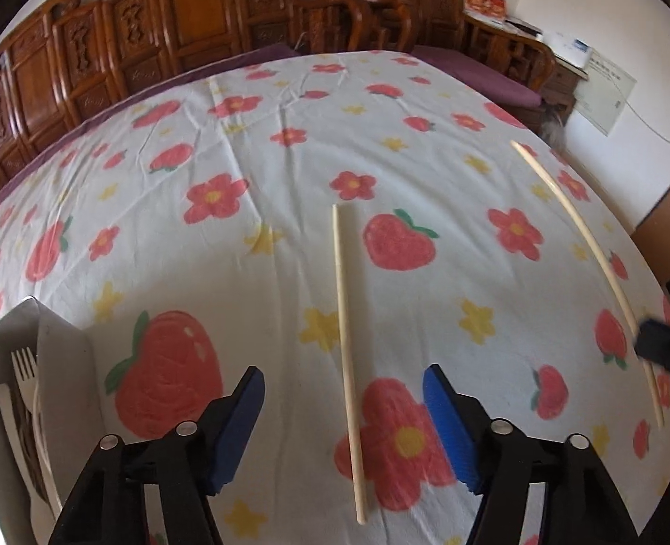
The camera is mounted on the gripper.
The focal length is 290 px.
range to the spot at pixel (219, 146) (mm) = 248
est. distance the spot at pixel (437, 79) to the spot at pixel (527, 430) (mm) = 496
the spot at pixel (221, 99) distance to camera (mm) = 318
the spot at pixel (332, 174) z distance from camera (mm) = 223
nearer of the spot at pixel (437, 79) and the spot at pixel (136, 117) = spot at pixel (136, 117)
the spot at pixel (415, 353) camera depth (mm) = 147
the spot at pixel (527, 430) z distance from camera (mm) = 120
